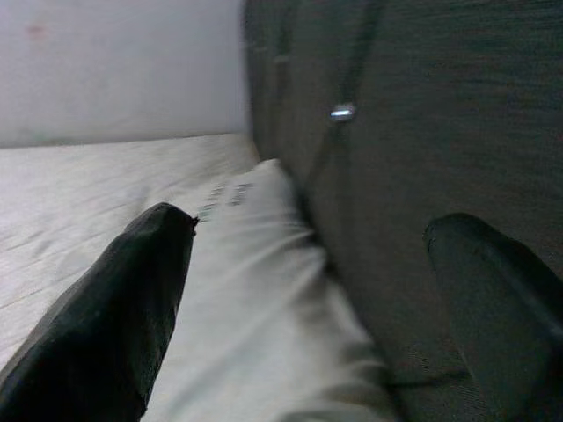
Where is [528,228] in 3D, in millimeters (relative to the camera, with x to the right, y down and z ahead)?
(92, 7, 134)

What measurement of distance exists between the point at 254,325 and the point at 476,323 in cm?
21.9

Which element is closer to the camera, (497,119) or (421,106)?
(497,119)

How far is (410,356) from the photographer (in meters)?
0.226

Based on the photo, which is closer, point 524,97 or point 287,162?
point 524,97

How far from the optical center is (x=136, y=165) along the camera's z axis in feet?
3.601

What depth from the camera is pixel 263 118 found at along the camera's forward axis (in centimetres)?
87.3

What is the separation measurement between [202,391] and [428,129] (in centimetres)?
21.4

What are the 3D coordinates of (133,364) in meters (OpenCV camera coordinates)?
(-0.027, 0.029, 0.067)

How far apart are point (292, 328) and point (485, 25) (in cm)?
21.8

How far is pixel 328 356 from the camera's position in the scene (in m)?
0.244

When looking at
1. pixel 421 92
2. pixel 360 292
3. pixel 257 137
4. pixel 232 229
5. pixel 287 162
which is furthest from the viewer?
pixel 257 137

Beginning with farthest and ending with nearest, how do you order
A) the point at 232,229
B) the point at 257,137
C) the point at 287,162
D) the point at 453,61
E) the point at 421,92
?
the point at 257,137, the point at 287,162, the point at 232,229, the point at 421,92, the point at 453,61

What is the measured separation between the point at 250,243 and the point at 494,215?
272 millimetres

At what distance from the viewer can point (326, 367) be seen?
233 mm

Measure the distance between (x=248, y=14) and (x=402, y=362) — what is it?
106.2cm

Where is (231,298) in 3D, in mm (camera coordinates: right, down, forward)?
(-43, 78, 312)

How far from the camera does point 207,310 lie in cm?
30.4

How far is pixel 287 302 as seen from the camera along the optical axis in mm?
298

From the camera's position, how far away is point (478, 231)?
8.2cm

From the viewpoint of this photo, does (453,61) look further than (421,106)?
No

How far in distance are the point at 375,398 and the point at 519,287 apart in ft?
0.610

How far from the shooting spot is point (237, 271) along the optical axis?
1.139 feet
